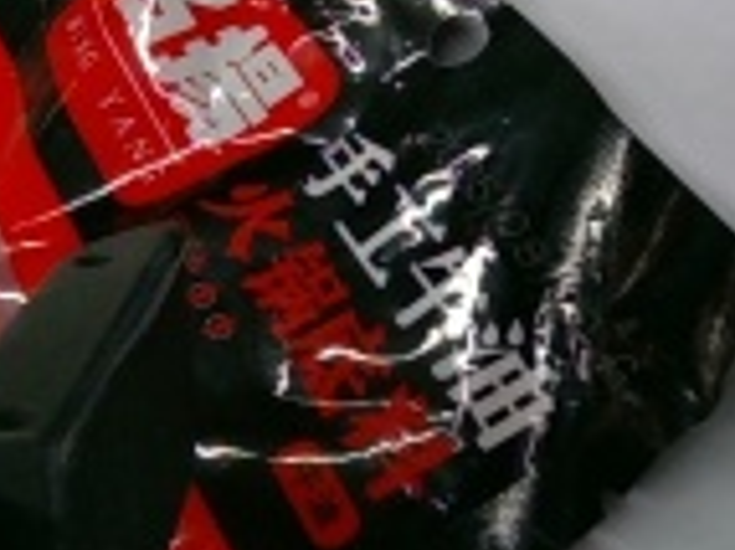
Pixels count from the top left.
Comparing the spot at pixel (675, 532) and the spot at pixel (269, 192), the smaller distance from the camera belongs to the spot at pixel (675, 532).
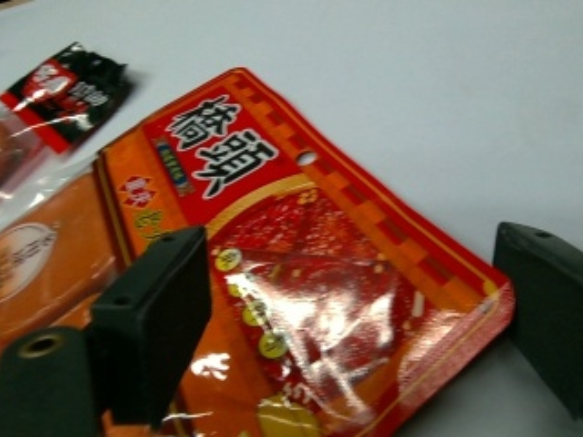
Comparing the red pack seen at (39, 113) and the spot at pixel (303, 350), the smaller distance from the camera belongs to the spot at pixel (303, 350).
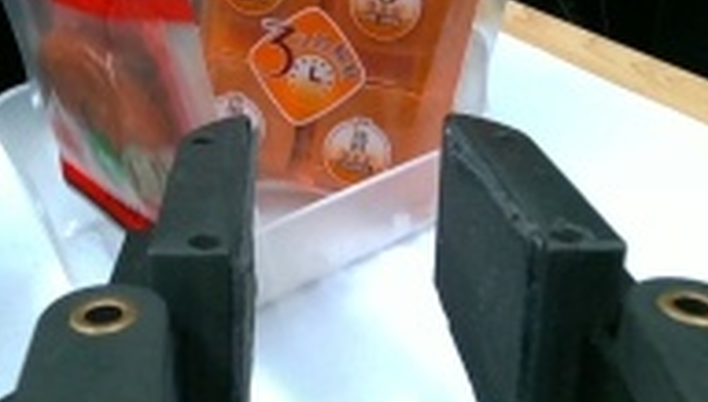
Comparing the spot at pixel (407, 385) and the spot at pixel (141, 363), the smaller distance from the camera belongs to the spot at pixel (141, 363).
